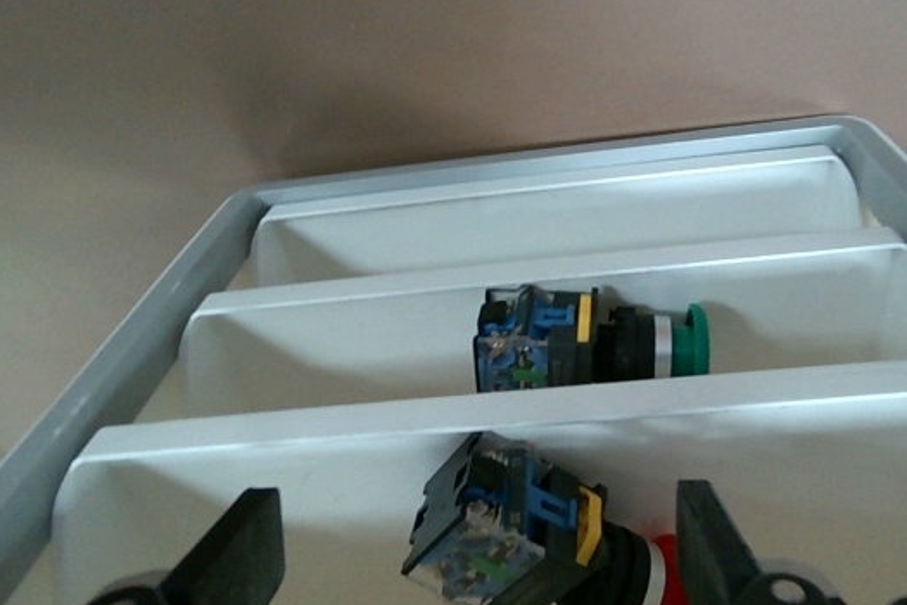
the red-capped button seen at (539, 543) range from camera:
16.3 cm.
fingertips → the drawer seen at (158, 507):
10.2 cm.
end effector aim correction toward the green-capped button seen at (598, 339):
3.4 cm right; 2.7 cm up.
approach-axis distance from the gripper tips to the green-capped button seen at (598, 339):
5.5 cm.
TCP lateral offset to the red-capped button seen at (539, 543):
1.4 cm right.
